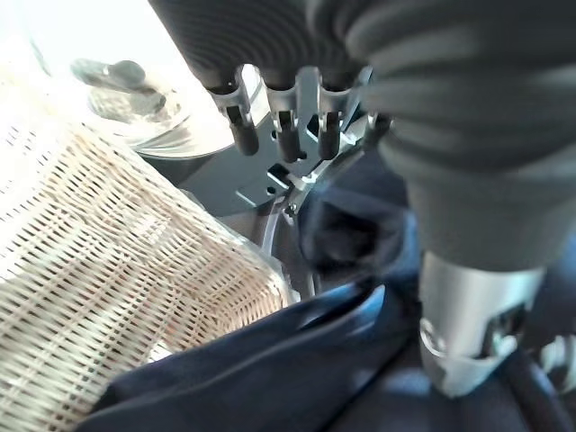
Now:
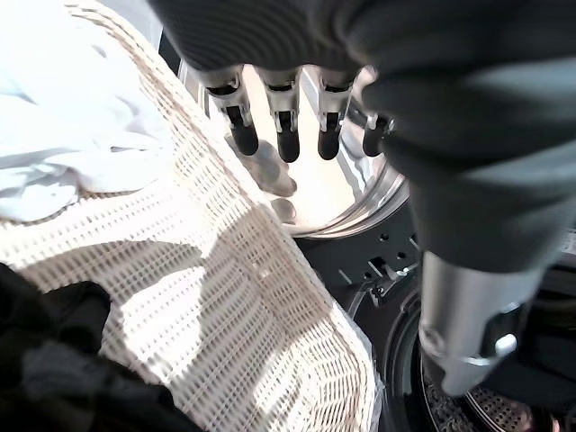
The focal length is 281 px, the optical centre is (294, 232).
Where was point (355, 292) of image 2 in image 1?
[265, 217]
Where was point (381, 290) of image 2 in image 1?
[293, 207]
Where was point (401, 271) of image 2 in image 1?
[308, 177]
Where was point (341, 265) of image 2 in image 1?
[237, 186]
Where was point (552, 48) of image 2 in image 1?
on the gripper
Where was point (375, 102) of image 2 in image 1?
on the gripper
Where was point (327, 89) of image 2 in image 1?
on the gripper
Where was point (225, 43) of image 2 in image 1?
on the gripper
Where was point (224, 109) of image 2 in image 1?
on the gripper
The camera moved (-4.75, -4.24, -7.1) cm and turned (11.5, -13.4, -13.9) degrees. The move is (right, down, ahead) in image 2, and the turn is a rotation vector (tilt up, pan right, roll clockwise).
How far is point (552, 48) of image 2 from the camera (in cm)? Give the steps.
In image 1: it moves with the camera, so can't triangulate
Depth by eye: about 4.1 cm
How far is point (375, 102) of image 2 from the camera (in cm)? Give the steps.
In image 1: it moves with the camera, so can't triangulate
Depth by eye: about 6.1 cm
